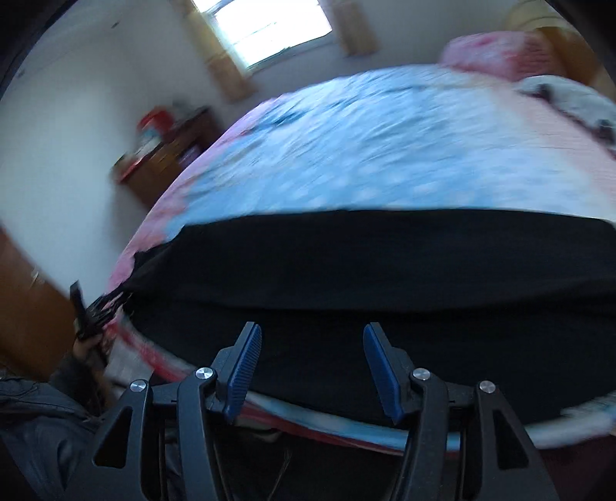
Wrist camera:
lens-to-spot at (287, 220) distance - 0.320 metres
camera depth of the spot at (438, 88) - 0.529 metres
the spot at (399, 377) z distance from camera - 0.072 metres
